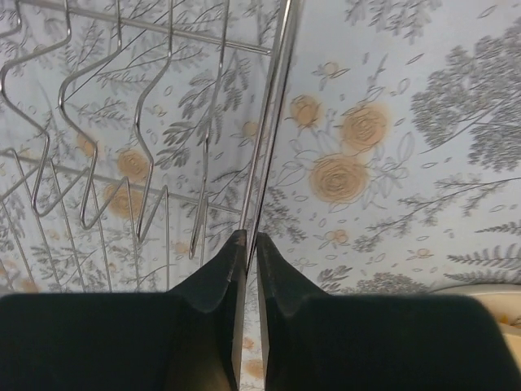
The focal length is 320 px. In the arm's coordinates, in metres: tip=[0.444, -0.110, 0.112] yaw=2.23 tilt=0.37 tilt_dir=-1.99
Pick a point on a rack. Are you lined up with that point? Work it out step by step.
Rack: at (31, 167)
Spot straight below the gripper: (276, 156)
Gap right in the picture: about -0.217 m
Gap up in the picture: about -0.029 m
Picture right, in the arm's axes = (cos(yaw), sin(yaw)) = (cos(2.23), sin(2.23)) = (-0.612, 0.790)
Picture up, in the arm's axes = (-sin(yaw), cos(yaw)) = (-0.790, -0.612)
Move = gap right * picture right + gap up * picture up = -0.217 * (-0.612, 0.790) + (-0.029) * (-0.790, -0.612) = (0.156, -0.154) m
Target = tip + move = (0.444, -0.110) + (0.156, -0.154) = (0.600, -0.264) m
Distance to move = sqrt(0.156^2 + (-0.154)^2) = 0.219 m
Lined up (within 0.02 m)? 0.219 >= 0.02, so no
